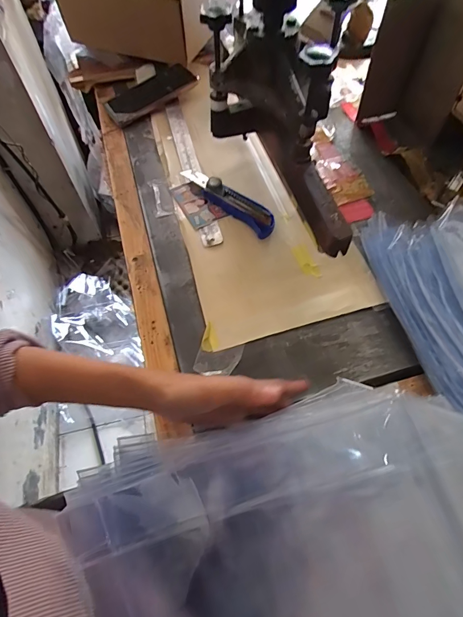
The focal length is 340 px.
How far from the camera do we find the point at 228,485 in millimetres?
269

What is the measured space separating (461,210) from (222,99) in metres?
0.32

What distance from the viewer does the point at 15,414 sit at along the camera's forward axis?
0.95m

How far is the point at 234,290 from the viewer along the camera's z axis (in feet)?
1.39

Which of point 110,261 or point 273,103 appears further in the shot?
point 110,261

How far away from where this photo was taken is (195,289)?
42.2cm

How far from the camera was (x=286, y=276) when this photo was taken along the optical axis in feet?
1.42

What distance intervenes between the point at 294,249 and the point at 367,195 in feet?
0.51

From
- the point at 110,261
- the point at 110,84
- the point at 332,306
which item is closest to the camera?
the point at 332,306

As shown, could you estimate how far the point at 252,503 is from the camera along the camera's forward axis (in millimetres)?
262

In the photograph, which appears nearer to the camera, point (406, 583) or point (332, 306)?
point (406, 583)

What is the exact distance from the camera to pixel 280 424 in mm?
283

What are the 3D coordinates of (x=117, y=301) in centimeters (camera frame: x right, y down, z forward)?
(-45.9, -2.3, 138.6)

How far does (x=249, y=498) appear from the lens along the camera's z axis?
26.5cm

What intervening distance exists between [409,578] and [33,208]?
1.53 m

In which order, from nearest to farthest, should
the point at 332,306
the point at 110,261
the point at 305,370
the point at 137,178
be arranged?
the point at 305,370 < the point at 332,306 < the point at 137,178 < the point at 110,261

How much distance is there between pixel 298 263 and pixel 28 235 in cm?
120.3

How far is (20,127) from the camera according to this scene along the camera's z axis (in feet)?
3.63

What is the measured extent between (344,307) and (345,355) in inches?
2.39

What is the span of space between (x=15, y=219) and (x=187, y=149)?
0.91m

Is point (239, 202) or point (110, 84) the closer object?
point (239, 202)

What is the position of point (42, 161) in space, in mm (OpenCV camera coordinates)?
(-659, -511, 1227)

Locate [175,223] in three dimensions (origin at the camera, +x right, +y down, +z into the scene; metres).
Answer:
(-0.078, -0.117, 0.481)
